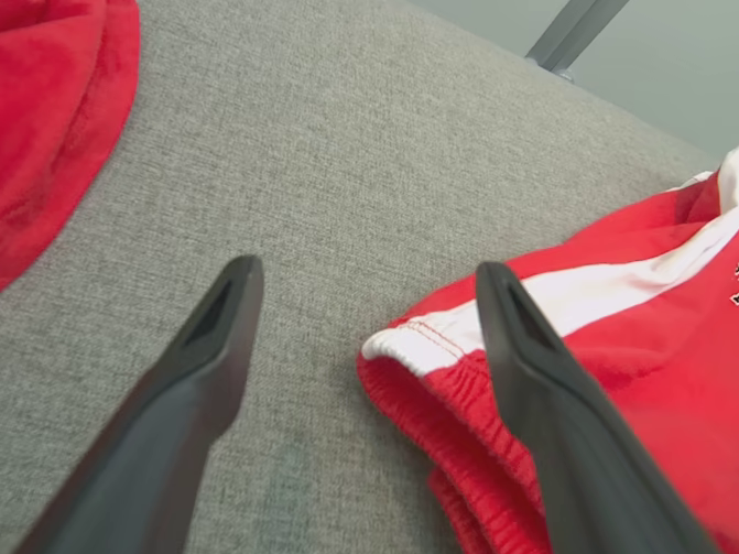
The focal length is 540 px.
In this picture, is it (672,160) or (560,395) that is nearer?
(560,395)

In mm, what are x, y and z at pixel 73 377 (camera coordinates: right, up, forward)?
(-72, -24, 129)

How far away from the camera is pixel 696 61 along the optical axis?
65.7 centimetres

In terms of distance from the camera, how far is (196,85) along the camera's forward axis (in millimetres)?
192

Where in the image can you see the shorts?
(694, 389)

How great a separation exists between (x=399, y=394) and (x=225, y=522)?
0.178ft

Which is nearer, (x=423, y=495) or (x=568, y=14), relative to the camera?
(x=423, y=495)

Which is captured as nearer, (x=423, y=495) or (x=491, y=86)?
(x=423, y=495)

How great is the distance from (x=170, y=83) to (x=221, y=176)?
0.044 metres

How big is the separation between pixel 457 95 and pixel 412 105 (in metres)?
0.038

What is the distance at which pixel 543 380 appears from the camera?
3.26 inches

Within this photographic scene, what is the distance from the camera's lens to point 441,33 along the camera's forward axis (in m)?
0.313

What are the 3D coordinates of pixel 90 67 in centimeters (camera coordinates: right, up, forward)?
(-8.2, 6.1, 15.1)

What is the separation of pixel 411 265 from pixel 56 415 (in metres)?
0.119

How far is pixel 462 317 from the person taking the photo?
0.509ft

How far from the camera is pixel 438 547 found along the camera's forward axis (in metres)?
0.151

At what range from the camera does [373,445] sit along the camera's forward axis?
0.510 ft

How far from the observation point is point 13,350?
125 millimetres
